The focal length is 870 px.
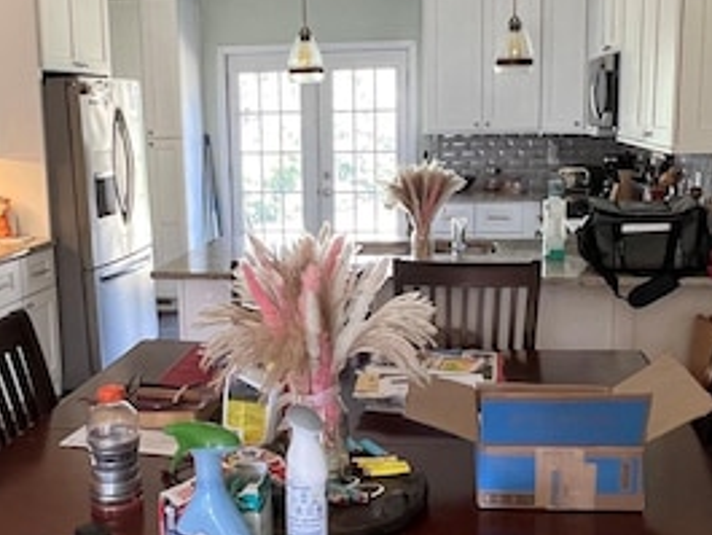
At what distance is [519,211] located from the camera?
19.1 ft

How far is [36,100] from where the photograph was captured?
4416 mm

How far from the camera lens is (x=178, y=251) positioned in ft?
21.0

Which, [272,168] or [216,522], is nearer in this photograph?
[216,522]

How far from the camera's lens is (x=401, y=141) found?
6440 millimetres

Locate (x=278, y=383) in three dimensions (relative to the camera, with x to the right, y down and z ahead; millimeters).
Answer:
(-132, 193, 1457)

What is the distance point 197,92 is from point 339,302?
17.4 feet

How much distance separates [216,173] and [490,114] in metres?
2.12

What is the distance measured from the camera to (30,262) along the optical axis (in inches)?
168

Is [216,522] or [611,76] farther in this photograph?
[611,76]

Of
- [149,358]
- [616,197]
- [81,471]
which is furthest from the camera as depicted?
[616,197]

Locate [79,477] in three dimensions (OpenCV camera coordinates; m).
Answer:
(-0.53, 0.40, 1.66)

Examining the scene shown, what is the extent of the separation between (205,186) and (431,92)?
6.10 feet

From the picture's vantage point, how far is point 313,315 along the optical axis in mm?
1410

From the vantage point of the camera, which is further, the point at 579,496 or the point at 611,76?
the point at 611,76

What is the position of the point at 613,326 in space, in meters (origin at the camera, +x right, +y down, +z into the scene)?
(0.98, 0.22, 3.38)

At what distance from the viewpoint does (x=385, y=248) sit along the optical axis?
397 cm

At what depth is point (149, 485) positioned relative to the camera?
1.61 meters

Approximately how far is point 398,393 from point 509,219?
12.9ft

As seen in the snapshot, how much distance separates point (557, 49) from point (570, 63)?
0.40ft

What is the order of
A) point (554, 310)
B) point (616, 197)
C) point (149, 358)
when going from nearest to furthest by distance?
point (149, 358) → point (554, 310) → point (616, 197)

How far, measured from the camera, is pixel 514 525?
4.77 ft

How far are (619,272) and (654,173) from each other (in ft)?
7.20
